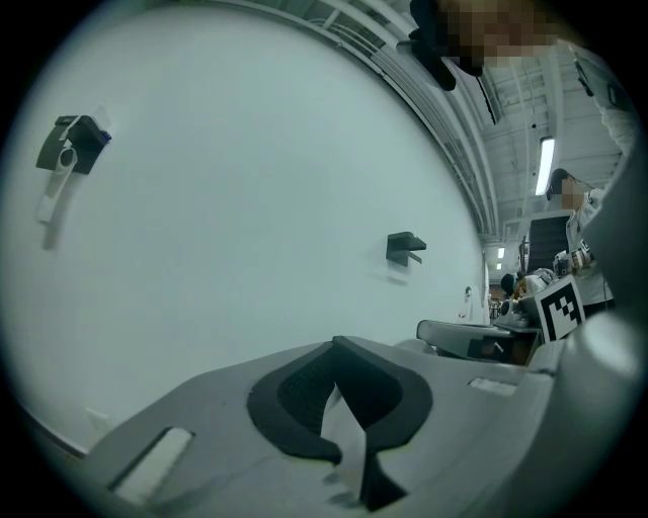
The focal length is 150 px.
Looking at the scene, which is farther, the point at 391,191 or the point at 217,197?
the point at 391,191

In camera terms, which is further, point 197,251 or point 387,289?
point 387,289

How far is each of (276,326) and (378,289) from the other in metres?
0.365

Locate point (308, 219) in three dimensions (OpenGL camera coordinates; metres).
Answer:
(-0.049, 0.109, -0.399)

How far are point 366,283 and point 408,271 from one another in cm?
29.4

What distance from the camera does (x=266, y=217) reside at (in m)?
0.339

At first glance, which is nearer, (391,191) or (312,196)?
(312,196)

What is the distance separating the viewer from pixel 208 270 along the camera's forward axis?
26.6cm

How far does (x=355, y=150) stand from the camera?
52.4 centimetres

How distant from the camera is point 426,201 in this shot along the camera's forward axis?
2.790 ft

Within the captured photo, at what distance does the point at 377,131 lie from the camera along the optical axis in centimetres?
63.0

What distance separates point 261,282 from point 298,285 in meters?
0.089

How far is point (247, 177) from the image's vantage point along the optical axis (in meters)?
0.315

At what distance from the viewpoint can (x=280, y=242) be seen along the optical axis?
355mm

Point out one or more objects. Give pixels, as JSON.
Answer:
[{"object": "seat", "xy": [344, 441]}]

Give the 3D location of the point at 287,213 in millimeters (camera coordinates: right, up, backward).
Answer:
(-99, 114, -367)

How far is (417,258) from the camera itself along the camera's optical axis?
56.2 cm

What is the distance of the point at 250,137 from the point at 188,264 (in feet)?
1.145
